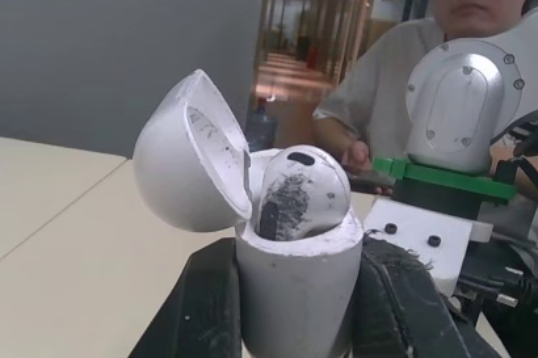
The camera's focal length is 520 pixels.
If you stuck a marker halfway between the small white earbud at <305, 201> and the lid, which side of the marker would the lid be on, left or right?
left

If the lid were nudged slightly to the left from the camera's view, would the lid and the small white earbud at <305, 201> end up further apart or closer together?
further apart

